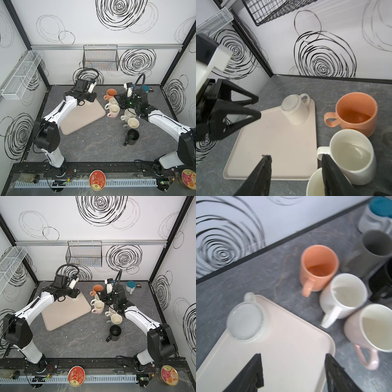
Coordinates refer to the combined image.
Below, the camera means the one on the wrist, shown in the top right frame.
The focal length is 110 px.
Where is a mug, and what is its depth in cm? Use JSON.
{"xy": [295, 110], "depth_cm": 36.7}
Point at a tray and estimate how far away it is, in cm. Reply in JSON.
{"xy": [278, 149], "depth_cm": 39.3}
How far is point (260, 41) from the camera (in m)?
0.679
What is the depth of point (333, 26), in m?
0.383
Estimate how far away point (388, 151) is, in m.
0.261
